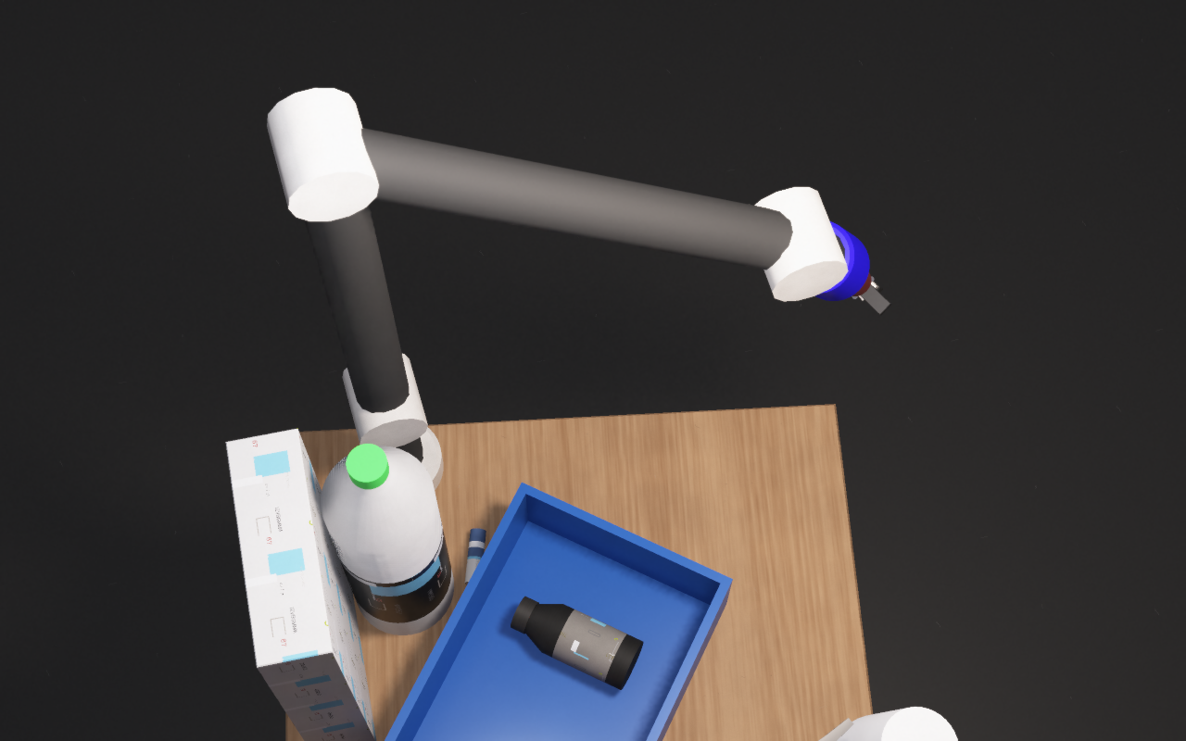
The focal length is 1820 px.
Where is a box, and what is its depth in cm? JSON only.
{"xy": [297, 591], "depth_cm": 129.3}
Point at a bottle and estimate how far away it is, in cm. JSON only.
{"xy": [578, 640], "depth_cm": 154.7}
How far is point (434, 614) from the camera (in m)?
1.577
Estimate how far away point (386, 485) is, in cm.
134.8
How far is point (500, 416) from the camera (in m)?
2.367
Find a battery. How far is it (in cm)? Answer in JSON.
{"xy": [474, 551], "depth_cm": 161.3}
